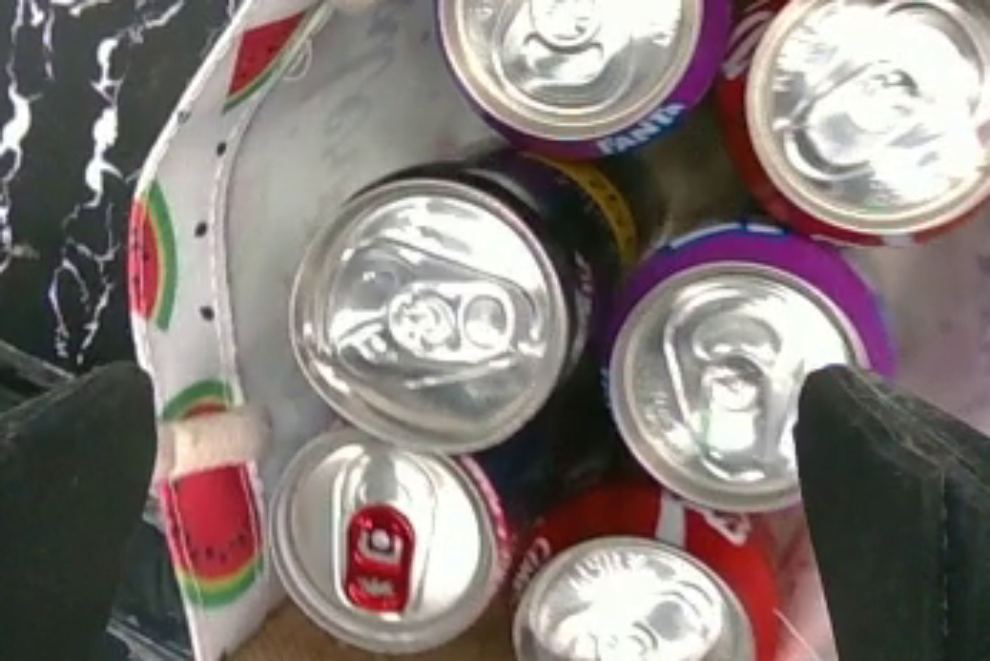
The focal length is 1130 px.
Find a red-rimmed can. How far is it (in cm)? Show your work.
Position in the image: (645, 593)
Endpoints: (516, 619), (776, 619)
Size in the image = 776 - 516 = 260 px
Real size ≈ 5.9 cm
Distance = focal length * real size / size in the image = 1130 * 5.9 / 260 = 25.6 cm
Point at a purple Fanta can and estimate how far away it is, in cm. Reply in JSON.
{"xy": [582, 4], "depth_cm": 22.9}
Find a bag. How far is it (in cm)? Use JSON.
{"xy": [321, 90], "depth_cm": 26.6}
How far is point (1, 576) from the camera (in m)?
0.102
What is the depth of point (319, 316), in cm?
21.8
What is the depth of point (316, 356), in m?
0.220
